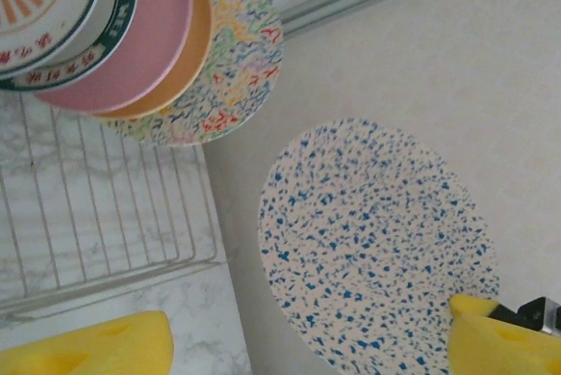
Could you check if the blue-speckled plate at pixel (375, 247) is to the left or right of the standing plates at pixel (126, 53) in this image?
Answer: Right.
When the standing plates at pixel (126, 53) is moved to the blue-speckled plate at pixel (375, 247), is the motion up or down in the image?
Answer: Down.
